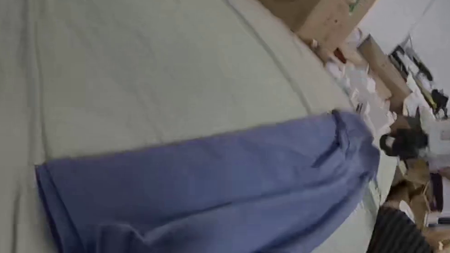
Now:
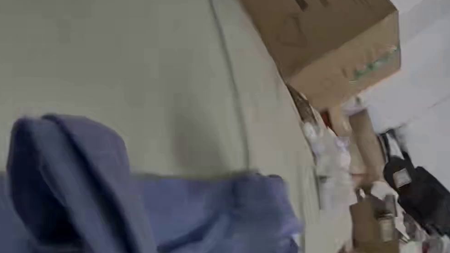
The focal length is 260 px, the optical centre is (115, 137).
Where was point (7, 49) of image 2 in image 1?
[113, 67]
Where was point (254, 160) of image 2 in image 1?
[305, 105]
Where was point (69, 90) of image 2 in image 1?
[171, 86]
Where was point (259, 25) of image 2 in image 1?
out of view
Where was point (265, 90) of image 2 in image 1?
[285, 47]
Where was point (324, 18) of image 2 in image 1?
out of view
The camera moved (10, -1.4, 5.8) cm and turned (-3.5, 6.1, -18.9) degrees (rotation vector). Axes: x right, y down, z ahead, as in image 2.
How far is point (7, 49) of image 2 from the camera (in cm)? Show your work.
Match in image 1: (113, 67)
Lens distortion: too large to triangulate
Estimated depth: about 22.9 cm
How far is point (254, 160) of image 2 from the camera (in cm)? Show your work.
Match in image 1: (305, 105)
Lens distortion: too large to triangulate
Estimated depth: about 43.6 cm
